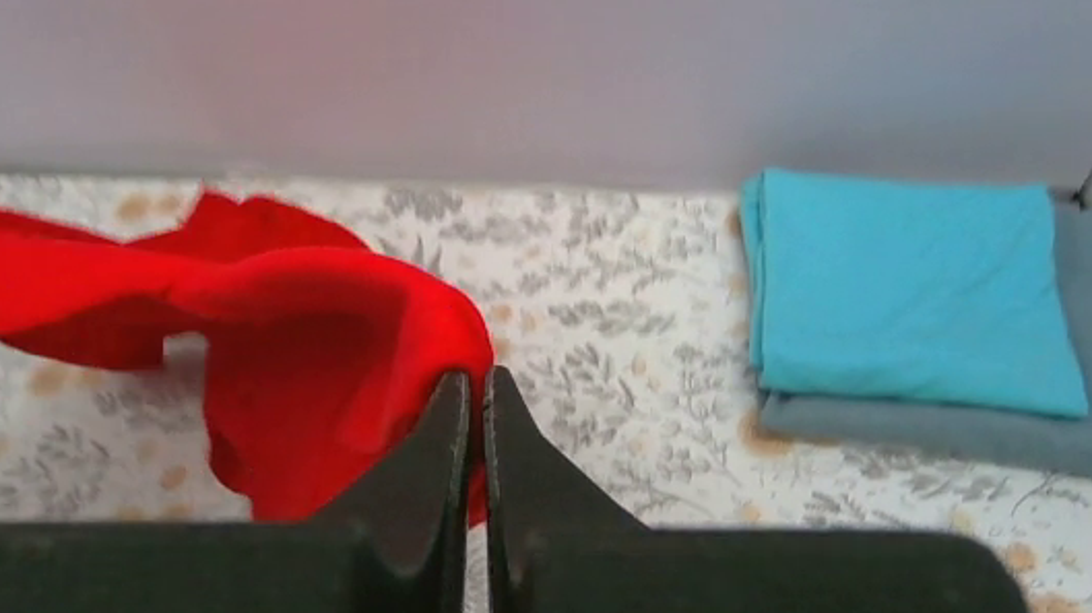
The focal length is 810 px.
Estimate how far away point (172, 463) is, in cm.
65.2
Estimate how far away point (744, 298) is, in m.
0.673
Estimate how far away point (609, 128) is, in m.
0.727
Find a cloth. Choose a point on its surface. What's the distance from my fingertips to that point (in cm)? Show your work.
Where the fingertips would meet: pixel (478, 385), depth ≈ 14.9 cm
Cloth: pixel (901, 292), depth ≈ 60.1 cm
Forward = object depth − fingertip depth = 60.1 − 14.9 = 45.2 cm
Right of the fingertips ≈ 31.1 cm
Down from the fingertips ≈ -1.1 cm
Straight-line distance = √(forward² + right² + down²) = √(45.2² + 31.1² + (-1.1)²) = 54.9 cm
